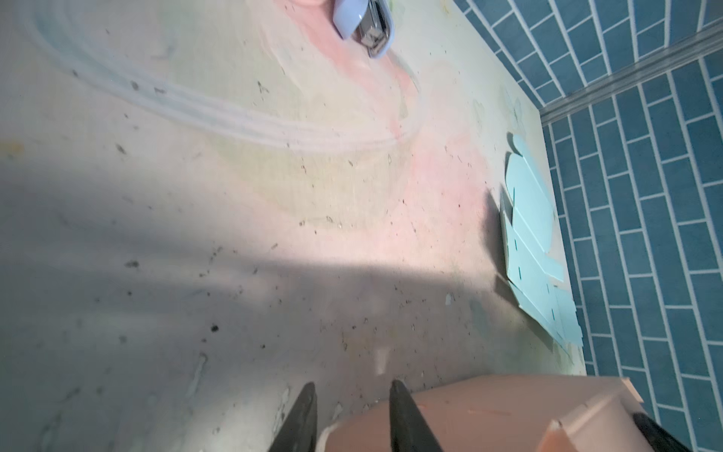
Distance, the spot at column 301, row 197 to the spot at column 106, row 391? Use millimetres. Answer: 118 millimetres
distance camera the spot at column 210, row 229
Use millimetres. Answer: 125 millimetres
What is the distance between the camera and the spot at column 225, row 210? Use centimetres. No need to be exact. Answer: 13 centimetres
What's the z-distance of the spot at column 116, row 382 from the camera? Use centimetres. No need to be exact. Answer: 10 centimetres
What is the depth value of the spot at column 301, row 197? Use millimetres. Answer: 160 millimetres
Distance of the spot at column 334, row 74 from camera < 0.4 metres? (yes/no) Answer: yes
